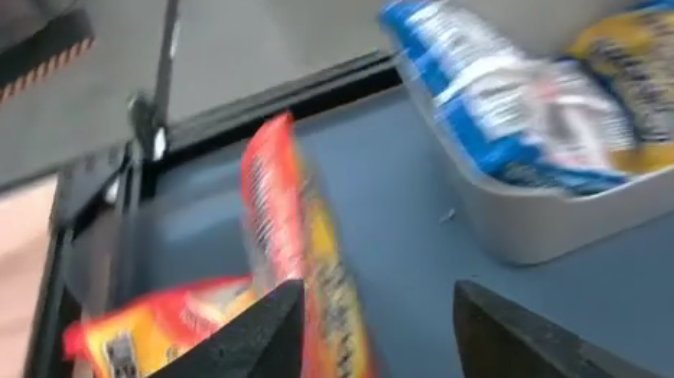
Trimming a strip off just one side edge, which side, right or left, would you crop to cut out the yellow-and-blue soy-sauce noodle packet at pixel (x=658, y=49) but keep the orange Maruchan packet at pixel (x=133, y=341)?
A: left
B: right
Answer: B: right
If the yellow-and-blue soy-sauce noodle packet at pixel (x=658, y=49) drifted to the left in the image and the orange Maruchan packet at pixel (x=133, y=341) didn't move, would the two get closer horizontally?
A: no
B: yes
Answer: B: yes
